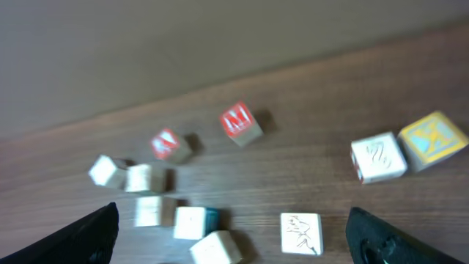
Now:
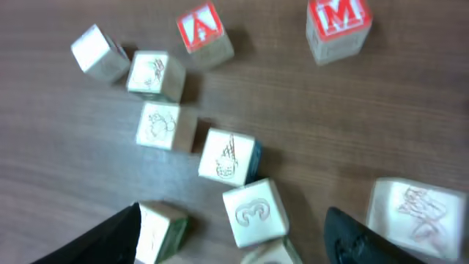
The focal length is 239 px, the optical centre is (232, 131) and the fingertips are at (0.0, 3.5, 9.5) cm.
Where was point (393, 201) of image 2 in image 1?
[283, 225]
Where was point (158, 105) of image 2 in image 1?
[147, 199]
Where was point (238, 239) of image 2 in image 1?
out of view
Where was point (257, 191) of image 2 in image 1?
[209, 240]
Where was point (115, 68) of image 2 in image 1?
[120, 178]
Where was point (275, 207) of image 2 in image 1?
[224, 248]
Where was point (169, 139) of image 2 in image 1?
[156, 219]
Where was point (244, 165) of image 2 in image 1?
[201, 225]
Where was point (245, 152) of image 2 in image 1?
[199, 216]
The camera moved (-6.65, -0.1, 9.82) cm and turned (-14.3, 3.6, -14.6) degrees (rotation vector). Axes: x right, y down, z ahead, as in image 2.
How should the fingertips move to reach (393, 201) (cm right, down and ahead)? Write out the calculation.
Match in image 1: (283, 225)
Lens distortion: small
Corrected for the turn = (283, 225) rotated by (14.3, -3.6, 14.6) degrees = (249, 168)
Shift in x = 249 - 393 = -144 px
Pixels from centre = 249 - 232 = 17 px
Depth = (focal length · move right - pixels from centre · move ahead) / shift = (239 · (-6.65) - 17 · 9.82) / (-144) = (-1589.35 - 166.94) / (-144) = -1756.29 / (-144) = 12.2 cm
Right of the camera ≈ 8.4 cm
Down from the camera ≈ 3.6 cm
Offset = (right, down, depth) - fingertips = (8.4, 3.6, 12.2) - (0.0, 3.5, 9.5) = (8.4, 0.1, 2.7) cm
If I closed now, would that point be between the fingertips? no
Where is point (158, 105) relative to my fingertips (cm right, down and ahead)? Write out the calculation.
Match in image 1: (147, 199)
Lens distortion: small
Corrected for the turn = (147, 199) rotated by (14.3, -3.6, 14.6) degrees = (125, 114)
Shift in x = 125 - 158 = -33 px
Pixels from centre = 125 - 232 = -107 px
Depth = (focal length · move right - pixels from centre · move ahead) / shift = (239 · (-6.65) - (-107) · 9.82) / (-33) = (-1589.35 - (-1050.74)) / (-33) = -538.61 / (-33) = 16.3 cm
Right of the camera = (x - centre x) · depth / focal length = (158 - 232) · 16.3 / 239 = -5.0 cm
Down from the camera = (y - centre y) · depth / focal length = (105 - 131) · 16.3 / 239 = -1.8 cm
Offset = (right, down, depth) - fingertips = (-5.0, -1.8, 16.3) - (0.0, 3.5, 9.5) = (-5.0, -5.3, 6.8) cm
If I closed now, would that point be between the fingertips? no
